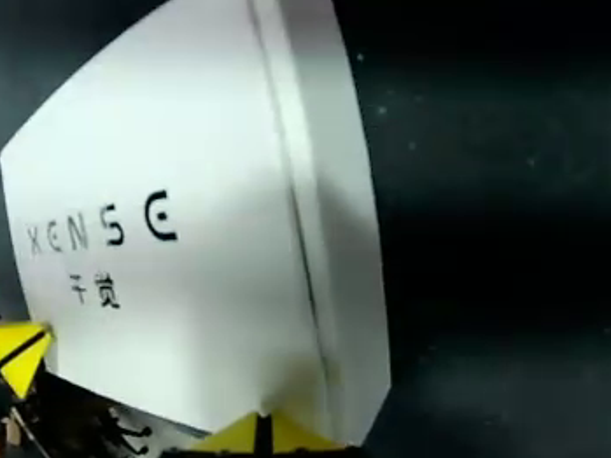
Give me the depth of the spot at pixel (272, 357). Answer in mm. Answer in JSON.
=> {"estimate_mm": 92}
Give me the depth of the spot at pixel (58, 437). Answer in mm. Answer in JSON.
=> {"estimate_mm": 1454}
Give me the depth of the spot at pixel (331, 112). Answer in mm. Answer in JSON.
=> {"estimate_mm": 94}
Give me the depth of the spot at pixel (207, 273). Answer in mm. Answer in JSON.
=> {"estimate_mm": 95}
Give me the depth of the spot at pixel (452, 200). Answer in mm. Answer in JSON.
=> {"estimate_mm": 105}
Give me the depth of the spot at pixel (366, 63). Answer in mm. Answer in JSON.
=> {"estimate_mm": 105}
